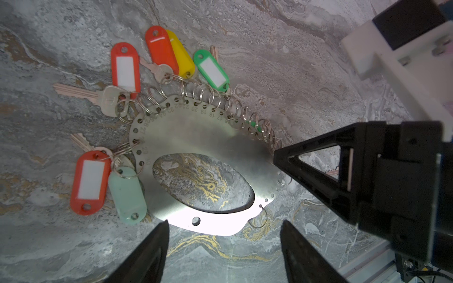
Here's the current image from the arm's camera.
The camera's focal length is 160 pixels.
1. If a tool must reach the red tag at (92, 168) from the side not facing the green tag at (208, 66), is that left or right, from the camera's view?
left
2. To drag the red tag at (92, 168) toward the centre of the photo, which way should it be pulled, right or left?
right
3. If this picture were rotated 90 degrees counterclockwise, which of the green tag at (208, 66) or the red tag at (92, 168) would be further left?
the green tag
